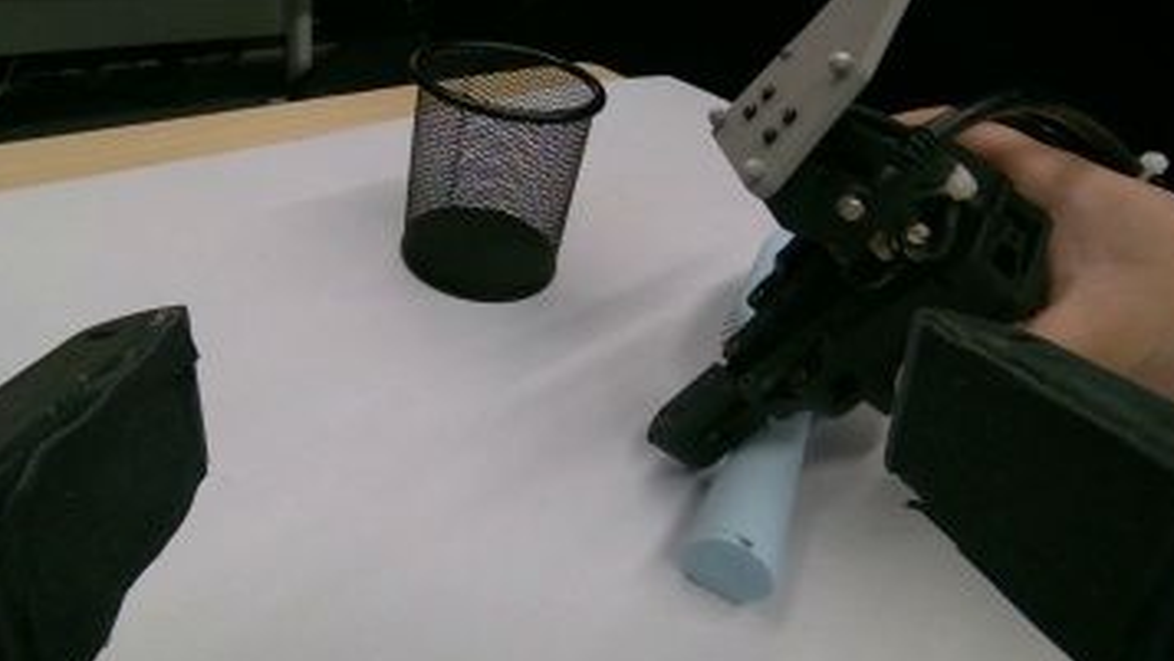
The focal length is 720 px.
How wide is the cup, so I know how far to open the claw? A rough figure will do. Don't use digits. eight centimetres
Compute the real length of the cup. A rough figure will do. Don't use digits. thirteen centimetres
